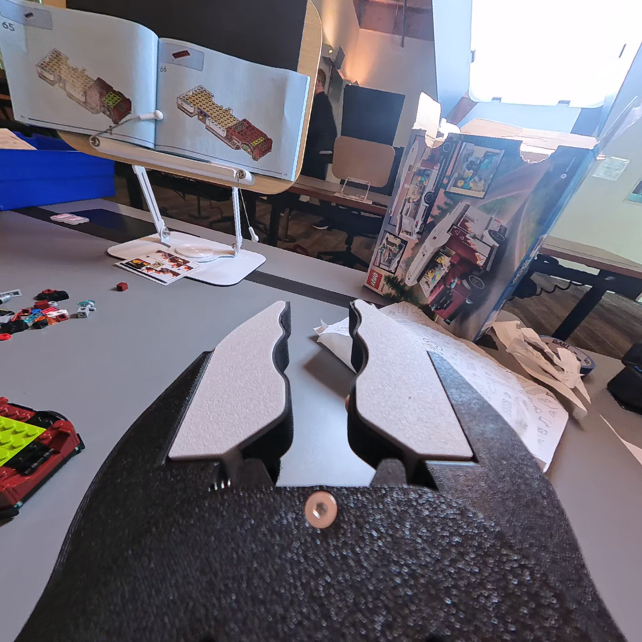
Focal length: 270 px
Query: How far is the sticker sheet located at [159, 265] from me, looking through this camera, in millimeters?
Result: 428
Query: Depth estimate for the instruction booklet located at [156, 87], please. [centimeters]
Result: 34.3
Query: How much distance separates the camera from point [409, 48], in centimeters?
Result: 422.1
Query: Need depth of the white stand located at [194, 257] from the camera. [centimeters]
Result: 47.1
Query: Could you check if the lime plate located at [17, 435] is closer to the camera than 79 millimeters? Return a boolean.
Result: False
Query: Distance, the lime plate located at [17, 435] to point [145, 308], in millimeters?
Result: 194
